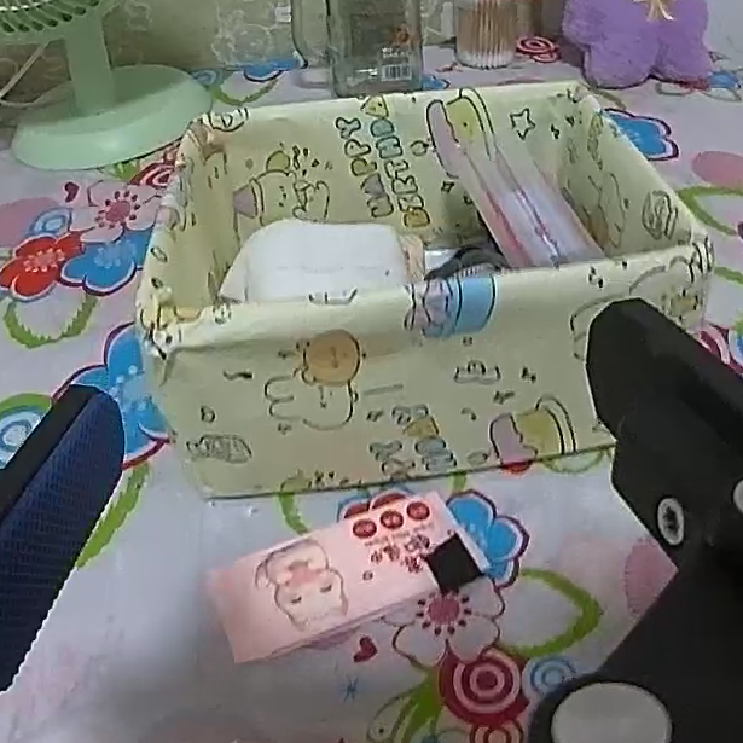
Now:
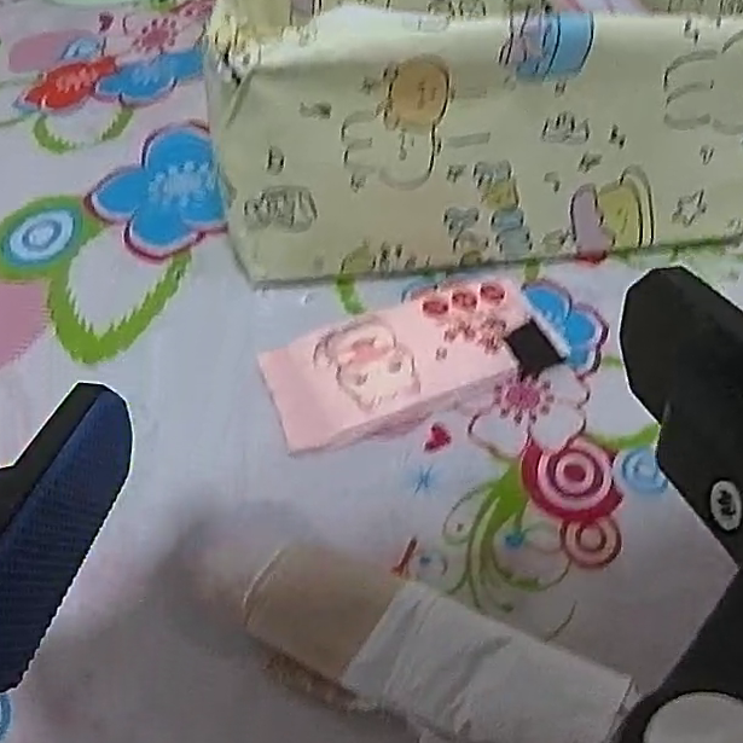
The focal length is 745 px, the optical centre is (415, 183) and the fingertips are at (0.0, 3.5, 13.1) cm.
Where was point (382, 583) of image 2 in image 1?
out of view
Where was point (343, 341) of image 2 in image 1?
[281, 562]
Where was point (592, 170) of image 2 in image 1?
[507, 402]
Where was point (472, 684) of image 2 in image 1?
out of view
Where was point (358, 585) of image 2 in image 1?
out of view
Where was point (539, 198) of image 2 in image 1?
[458, 427]
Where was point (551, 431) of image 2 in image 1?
[467, 642]
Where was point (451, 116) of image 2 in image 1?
[364, 372]
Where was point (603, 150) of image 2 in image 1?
[516, 386]
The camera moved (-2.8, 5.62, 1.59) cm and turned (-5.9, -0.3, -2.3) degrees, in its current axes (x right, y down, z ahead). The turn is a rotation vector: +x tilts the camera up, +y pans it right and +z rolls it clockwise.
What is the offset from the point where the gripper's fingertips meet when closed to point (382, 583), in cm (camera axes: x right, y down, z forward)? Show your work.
Match in image 1: out of view, so can't triangulate
Estimated depth ≈ 16.2 cm
Right of the camera ≈ -0.8 cm
Down from the camera ≈ 9.7 cm
From the fingertips = (right, down, depth) − fingertips = (-0.8, 9.7, 16.2) − (0.0, 3.5, 13.1) = (-0.8, 6.2, 3.1) cm
Would the fingertips close on that exact spot? no
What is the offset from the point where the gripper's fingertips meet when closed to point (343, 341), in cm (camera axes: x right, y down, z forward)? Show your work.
Match in image 1: (281, 562)
Lens distortion: too large to triangulate
Estimated depth ≈ 22.9 cm
Right of the camera = (x − centre x) × depth ÷ focal length = (343 − 415) × 22.9 ÷ 745 = -2.2 cm
Down from the camera = (y − centre y) × depth ÷ focal length = (341 − 183) × 22.9 ÷ 745 = 4.9 cm
From the fingertips = (right, down, depth) − fingertips = (-2.2, 4.9, 22.9) − (0.0, 3.5, 13.1) = (-2.2, 1.4, 9.8) cm
Would the fingertips close on that exact spot? no
